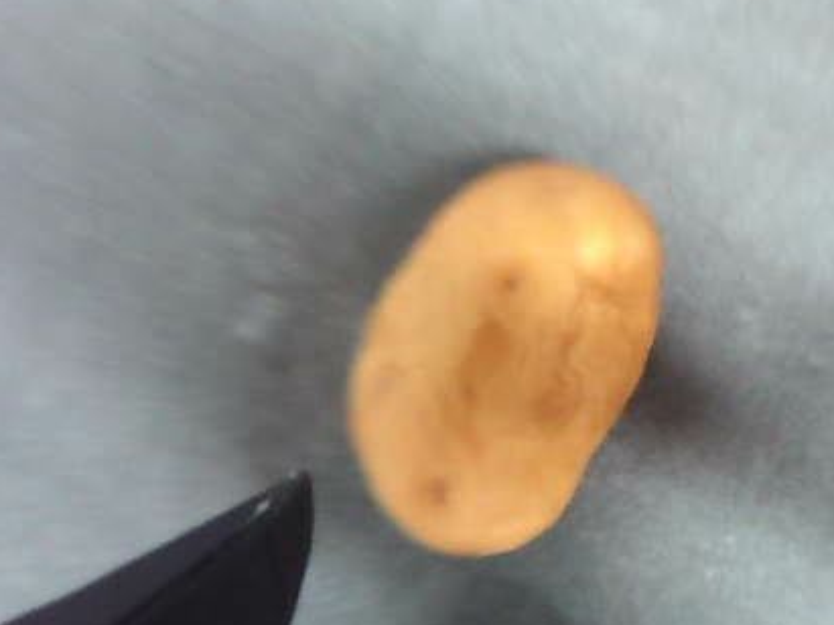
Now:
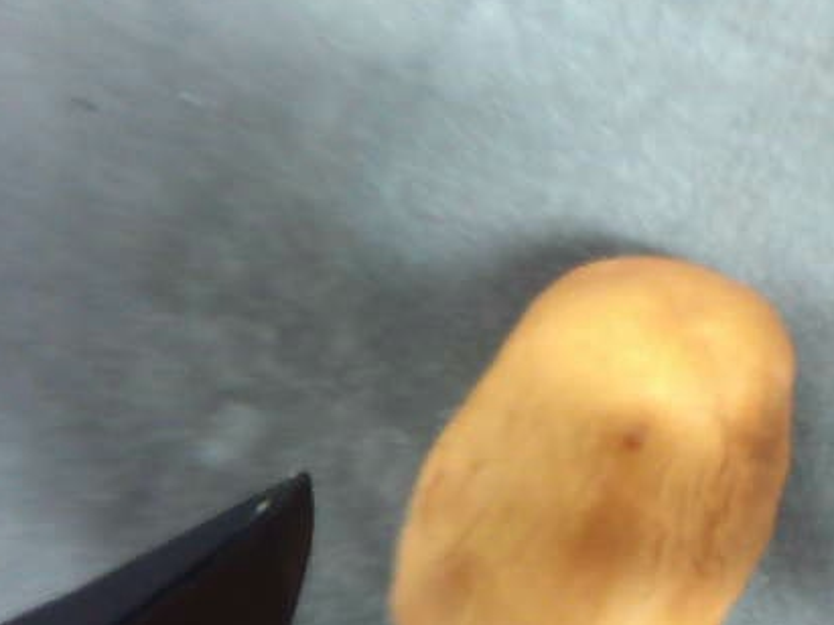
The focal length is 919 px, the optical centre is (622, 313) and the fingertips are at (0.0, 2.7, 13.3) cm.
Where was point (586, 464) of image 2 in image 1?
[475, 300]
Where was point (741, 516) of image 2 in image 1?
[594, 342]
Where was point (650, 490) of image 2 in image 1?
[518, 316]
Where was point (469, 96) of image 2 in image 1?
[447, 57]
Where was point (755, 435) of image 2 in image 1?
[607, 285]
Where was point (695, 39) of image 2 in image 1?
[620, 9]
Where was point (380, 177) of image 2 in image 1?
[378, 122]
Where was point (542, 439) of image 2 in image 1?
[445, 283]
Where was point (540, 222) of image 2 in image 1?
[495, 152]
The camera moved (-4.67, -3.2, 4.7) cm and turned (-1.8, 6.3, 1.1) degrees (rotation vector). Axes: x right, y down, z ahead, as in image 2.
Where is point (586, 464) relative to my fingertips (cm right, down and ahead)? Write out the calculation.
Match in image 1: (475, 300)
Lens distortion: small
Corrected for the turn = (475, 300) rotated by (1.8, -6.3, -1.1) degrees = (368, 274)
Disparity in x = 368 - 586 = -218 px
Pixels from centre = 368 - 622 = -254 px
Depth = (focal length * move right - pixels from centre * move ahead) / disparity = (919 * (-4.67) - (-254) * 4.7) / (-218) = (-4291.73 - (-1193.8)) / (-218) = -3097.93 / (-218) = 14.2 cm
Right of the camera = (x - centre x) * depth / focal length = (586 - 622) * 14.2 / 919 = -0.6 cm
Down from the camera = (y - centre y) * depth / focal length = (464 - 313) * 14.2 / 919 = 2.3 cm
Offset = (right, down, depth) - fingertips = (-0.6, 2.3, 14.2) - (0.0, 2.7, 13.3) = (-0.6, -0.4, 0.9) cm
Between the fingers? maybe
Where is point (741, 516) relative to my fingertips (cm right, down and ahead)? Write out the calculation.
Match in image 1: (594, 342)
Lens distortion: small
Corrected for the turn = (594, 342) rotated by (1.8, -6.3, -1.1) degrees = (492, 315)
Disparity in x = 492 - 741 = -249 px
Pixels from centre = 492 - 622 = -130 px
Depth = (focal length * move right - pixels from centre * move ahead) / disparity = (919 * (-4.67) - (-130) * 4.7) / (-249) = (-4291.73 - (-611)) / (-249) = -3680.73 / (-249) = 14.8 cm
Right of the camera = (x - centre x) * depth / focal length = (741 - 622) * 14.8 / 919 = 1.9 cm
Down from the camera = (y - centre y) * depth / focal length = (516 - 313) * 14.8 / 919 = 3.3 cm
Offset = (right, down, depth) - fingertips = (1.9, 3.3, 14.8) - (0.0, 2.7, 13.3) = (1.9, 0.6, 1.5) cm
Between the fingers? maybe
